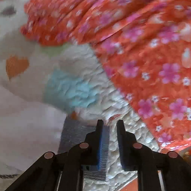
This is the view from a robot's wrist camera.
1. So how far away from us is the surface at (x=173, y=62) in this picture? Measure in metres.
0.139 m
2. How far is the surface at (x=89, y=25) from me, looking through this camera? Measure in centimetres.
21.8 cm
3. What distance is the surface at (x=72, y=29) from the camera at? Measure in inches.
9.0 in
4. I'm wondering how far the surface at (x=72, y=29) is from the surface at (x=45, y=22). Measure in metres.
0.077 m
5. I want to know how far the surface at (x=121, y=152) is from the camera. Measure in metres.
0.076 m
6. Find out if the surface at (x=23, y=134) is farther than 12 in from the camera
no
